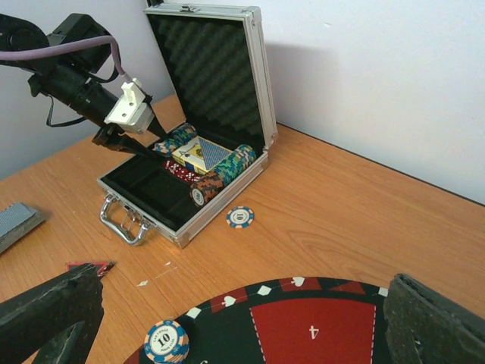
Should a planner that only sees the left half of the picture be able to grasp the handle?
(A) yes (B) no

(A)

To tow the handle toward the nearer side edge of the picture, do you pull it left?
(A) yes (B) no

(A)

